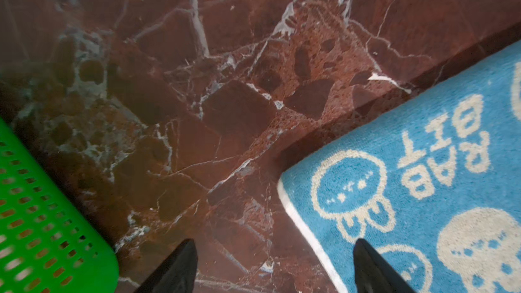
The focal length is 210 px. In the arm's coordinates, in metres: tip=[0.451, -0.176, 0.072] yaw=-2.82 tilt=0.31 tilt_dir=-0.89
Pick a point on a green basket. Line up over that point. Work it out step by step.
Green basket: pixel (44, 265)
Spot straight below the gripper: (281, 197)
Error right in the image: about -0.139 m
Error up in the image: about -0.029 m
Image right, in the arm's axes = (cos(yaw), sin(yaw)) = (cos(-2.82), sin(-2.82)) = (-0.949, -0.316)
Image up, in the arm's axes = (-sin(yaw), cos(yaw)) = (0.316, -0.949)
Move = error right * image right + error up * image up = -0.139 * (-0.949, -0.316) + (-0.029) * (0.316, -0.949) = (0.123, 0.071) m
Goal = tip + move = (0.451, -0.176) + (0.123, 0.071) = (0.574, -0.105) m
Distance to move = sqrt(0.123^2 + 0.071^2) = 0.142 m
Lined up to begin with (within 0.02 m)? 0.142 >= 0.02, so no
